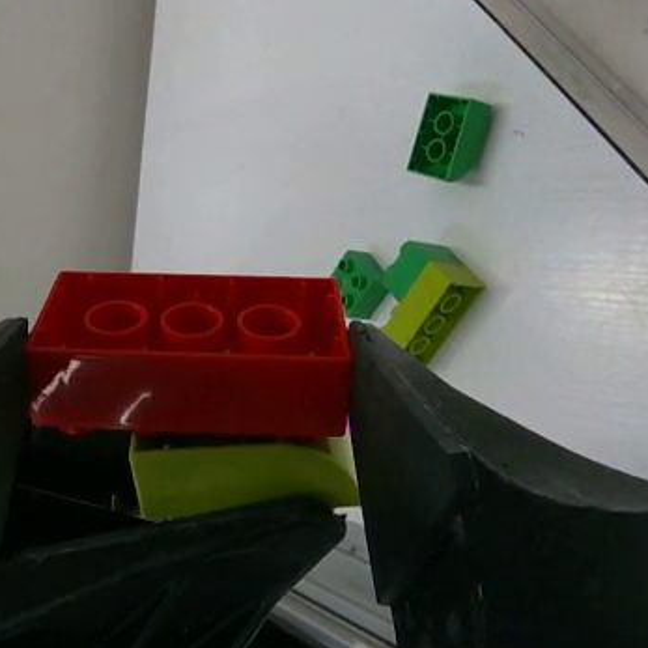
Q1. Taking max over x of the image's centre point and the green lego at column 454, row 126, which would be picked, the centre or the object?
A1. The object.

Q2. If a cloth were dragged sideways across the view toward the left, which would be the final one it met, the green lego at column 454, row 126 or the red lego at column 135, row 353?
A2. The red lego.

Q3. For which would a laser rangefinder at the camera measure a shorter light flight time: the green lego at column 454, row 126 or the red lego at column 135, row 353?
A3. The red lego.

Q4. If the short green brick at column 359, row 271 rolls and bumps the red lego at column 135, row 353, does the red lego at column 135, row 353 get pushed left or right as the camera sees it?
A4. Left.

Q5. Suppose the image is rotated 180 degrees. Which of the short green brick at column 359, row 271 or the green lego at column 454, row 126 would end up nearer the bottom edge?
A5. The green lego.

